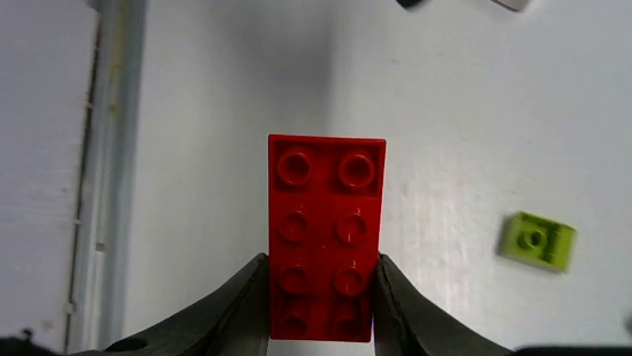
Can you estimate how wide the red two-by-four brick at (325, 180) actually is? Approx. 3.1 cm.
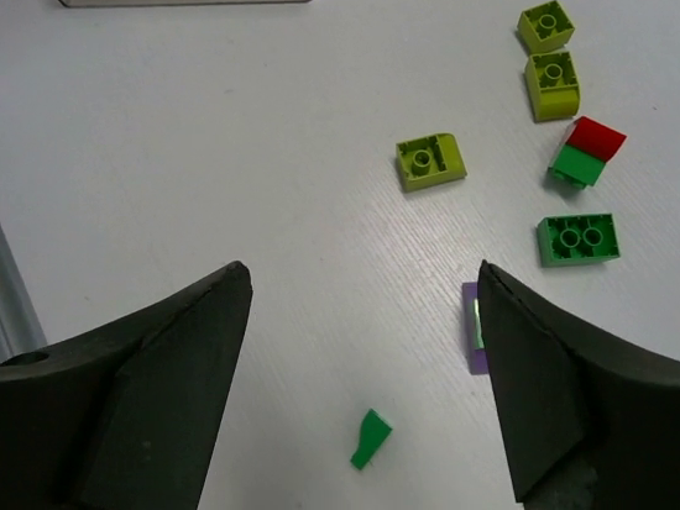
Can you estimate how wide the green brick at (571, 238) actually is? Approx. 3.5 cm.
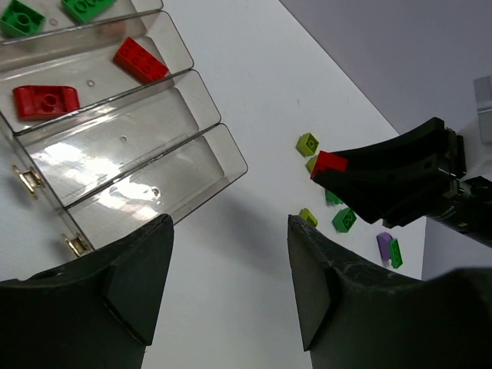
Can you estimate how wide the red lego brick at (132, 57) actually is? Approx. 3.6 cm.
